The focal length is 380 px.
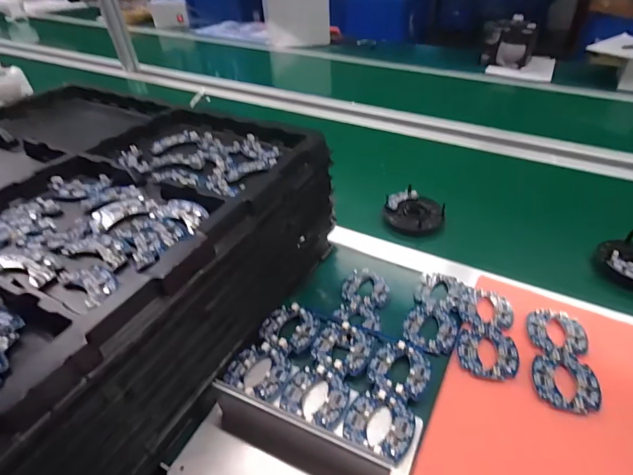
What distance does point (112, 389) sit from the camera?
0.304 meters

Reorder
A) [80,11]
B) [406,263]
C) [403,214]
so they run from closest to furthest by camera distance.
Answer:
1. [406,263]
2. [403,214]
3. [80,11]

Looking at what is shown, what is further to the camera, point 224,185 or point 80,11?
point 80,11

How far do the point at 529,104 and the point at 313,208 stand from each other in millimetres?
1088

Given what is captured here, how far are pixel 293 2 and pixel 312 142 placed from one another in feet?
4.259

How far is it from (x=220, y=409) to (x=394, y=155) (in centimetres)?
87.3

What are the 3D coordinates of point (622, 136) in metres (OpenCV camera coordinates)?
(0.925, -0.306, 1.049)

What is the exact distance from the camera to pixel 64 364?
26.4 centimetres

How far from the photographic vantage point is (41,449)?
26.9cm

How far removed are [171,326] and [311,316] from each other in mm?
181

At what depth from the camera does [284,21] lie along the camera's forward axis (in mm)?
1546

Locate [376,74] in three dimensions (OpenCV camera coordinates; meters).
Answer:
(0.272, -0.719, 1.642)

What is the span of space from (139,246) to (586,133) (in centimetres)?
130.5

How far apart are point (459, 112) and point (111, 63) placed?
123.7cm

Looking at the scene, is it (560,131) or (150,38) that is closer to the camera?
(560,131)

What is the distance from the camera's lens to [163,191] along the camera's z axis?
16.95 inches

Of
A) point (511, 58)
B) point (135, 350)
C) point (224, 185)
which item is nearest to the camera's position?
point (135, 350)

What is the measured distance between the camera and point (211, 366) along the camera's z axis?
408 millimetres

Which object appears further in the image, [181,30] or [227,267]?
[181,30]

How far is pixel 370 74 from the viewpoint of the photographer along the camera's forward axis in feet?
5.443

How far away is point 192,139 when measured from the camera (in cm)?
55.0

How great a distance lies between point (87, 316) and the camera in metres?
0.288

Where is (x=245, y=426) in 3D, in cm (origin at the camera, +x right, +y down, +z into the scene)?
(-6.9, 18.7, 38.1)
